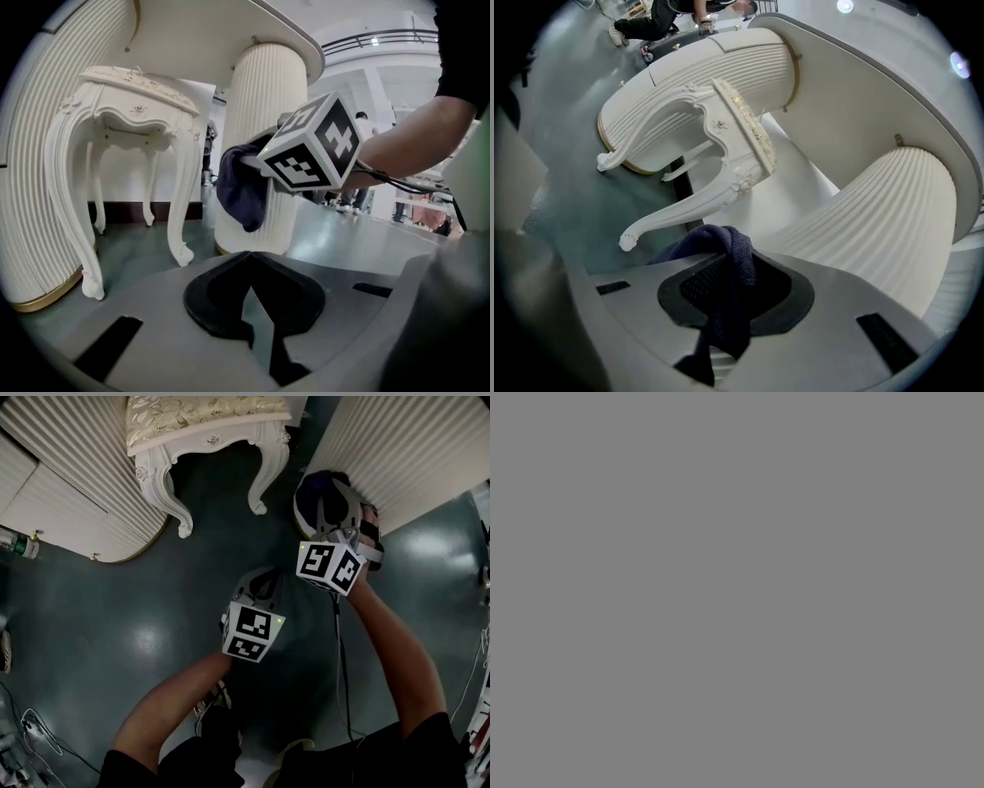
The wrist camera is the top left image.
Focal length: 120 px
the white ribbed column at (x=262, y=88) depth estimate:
9.0in.
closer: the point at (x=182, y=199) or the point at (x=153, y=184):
The point at (x=182, y=199).
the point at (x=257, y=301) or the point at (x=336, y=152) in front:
The point at (x=336, y=152).
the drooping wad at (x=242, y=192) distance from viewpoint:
9.1in.
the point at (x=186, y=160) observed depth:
8.6in.
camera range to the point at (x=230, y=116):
11.0in.
